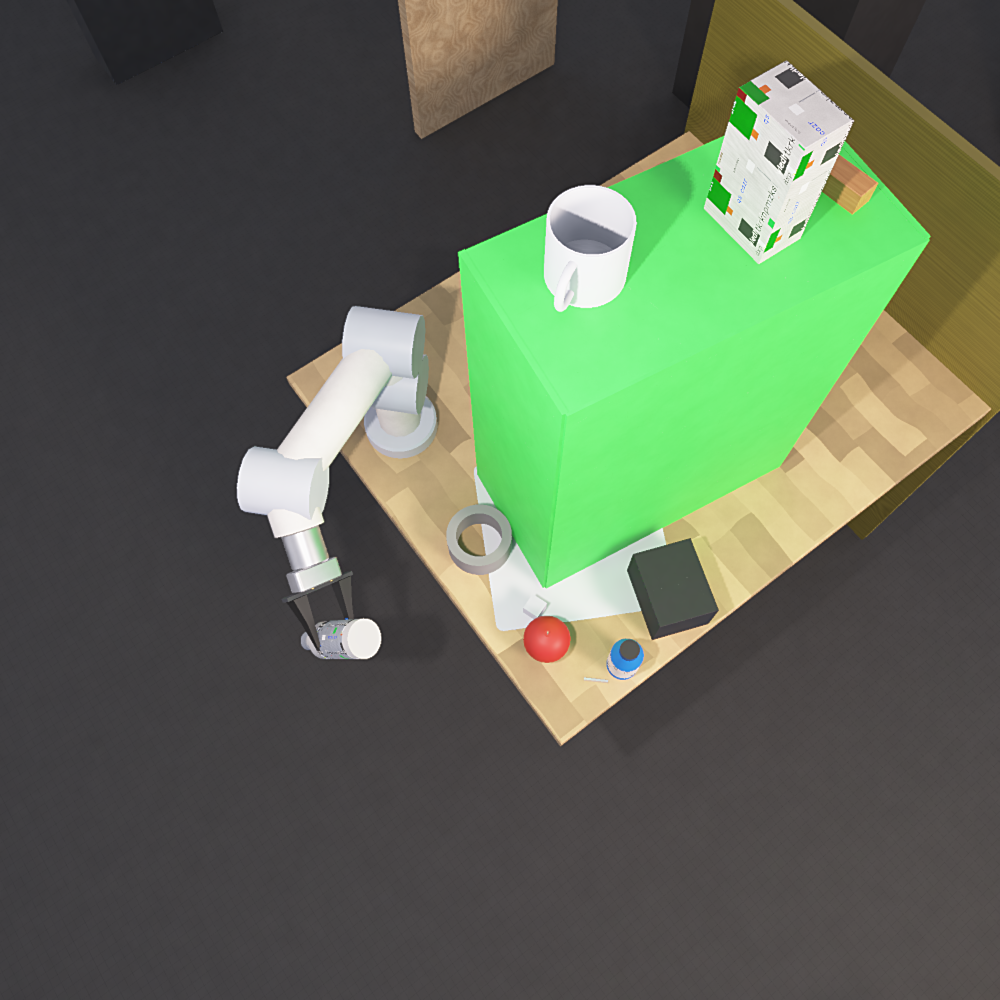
depth to the mug seen at (x=589, y=233)	1.00m
Distance (the bottle seen at (x=345, y=639), the cube seen at (x=534, y=607))	0.33m
d(the mug seen at (x=589, y=233), the block seen at (x=848, y=185))	0.29m
the cube seen at (x=534, y=607) range from camera	1.44m
pixel (x=327, y=582)-pixel (x=152, y=356) closer to camera	Pixel (x=327, y=582)
how much farther the bottle seen at (x=345, y=639) is than the block seen at (x=848, y=185)	0.27m
viewer distance to pixel (x=576, y=550)	1.38m
